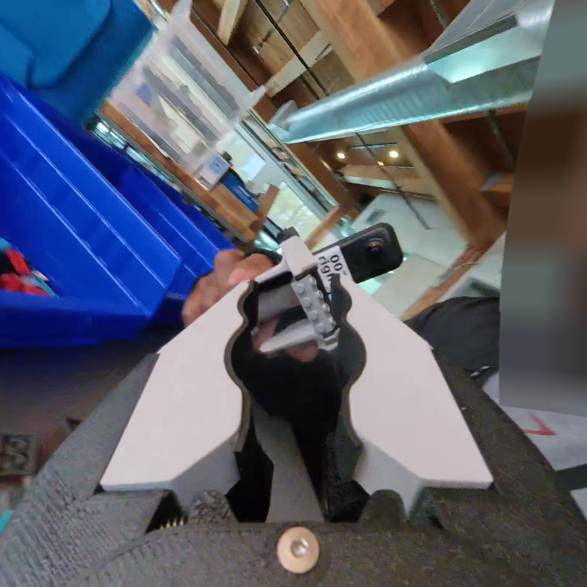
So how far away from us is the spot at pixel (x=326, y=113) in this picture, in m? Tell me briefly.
The camera is separated from the spot at pixel (x=326, y=113) by 4.246 m.
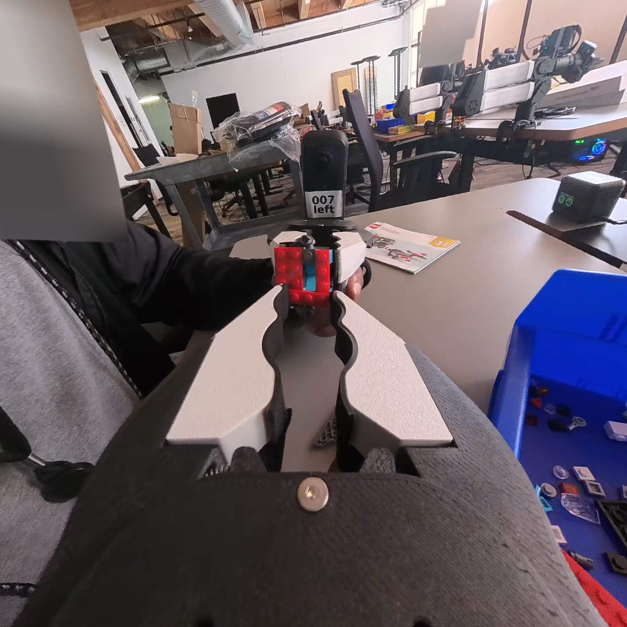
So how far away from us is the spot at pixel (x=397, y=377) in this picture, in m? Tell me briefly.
The camera is separated from the spot at pixel (x=397, y=377) by 0.081 m.
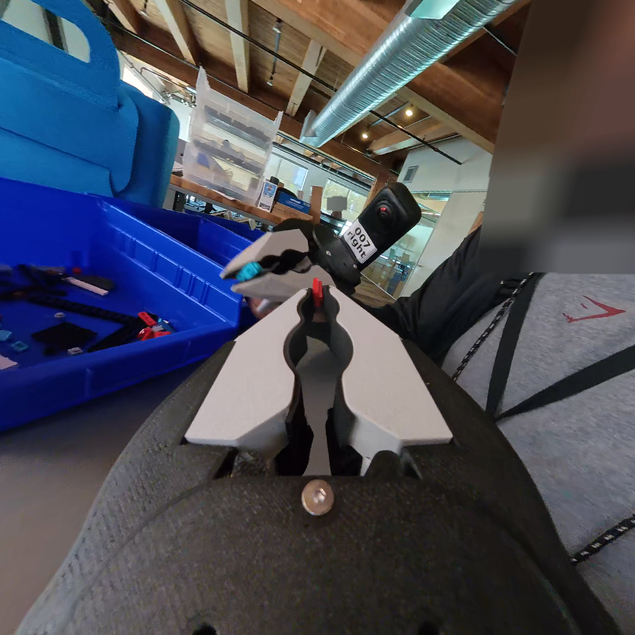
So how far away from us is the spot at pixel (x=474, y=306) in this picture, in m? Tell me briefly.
The camera is separated from the spot at pixel (x=474, y=306) by 0.365 m.
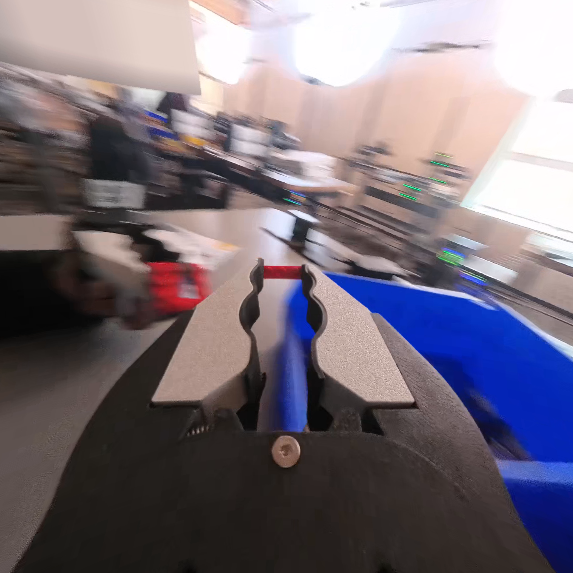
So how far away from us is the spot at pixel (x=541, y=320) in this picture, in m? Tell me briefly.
The camera is separated from the spot at pixel (x=541, y=320) by 2.531 m.
